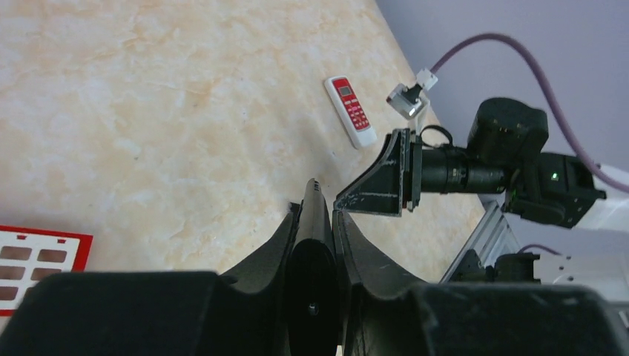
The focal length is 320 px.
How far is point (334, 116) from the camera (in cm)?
55.3
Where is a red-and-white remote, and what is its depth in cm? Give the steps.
Position in the image: (359, 129)
Endpoints: (334, 76), (367, 145)
Size in the image = sqrt((367 - 334)^2 + (145 - 76)^2) = 76 px
Physical size ≈ 13.4 cm
Distance = focal length * physical size / size in the image = 320 * 13.4 / 76 = 56.4 cm
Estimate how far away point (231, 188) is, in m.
0.40
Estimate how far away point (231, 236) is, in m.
0.38
